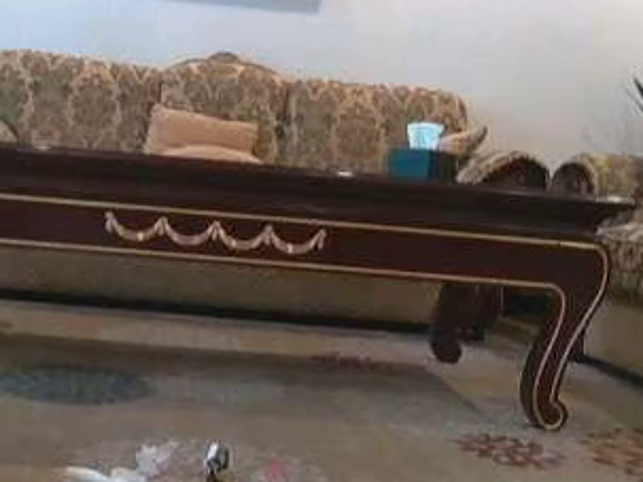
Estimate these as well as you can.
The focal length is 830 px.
The camera is separated from the spot at pixel 153,126 by 3.43 m.
Along the camera's viewing axis, the spot at pixel 523,132 is 4.07 m out.
Measured point to point, the spot at pixel 26,62 and the spot at pixel 153,126 are 0.60 m apart.
The direct distance between the spot at pixel 463,389 and the spot at pixel 204,234 works out to 0.87 m.
Looking at the spot at pixel 26,62 and the spot at pixel 463,389, the one further back is the spot at pixel 26,62.
The distance between the camera and the spot at pixel 37,387 comes out to 1.72 m.
Measured from the camera, the farther of the spot at pixel 204,234 and the spot at pixel 122,325 is the spot at pixel 122,325.
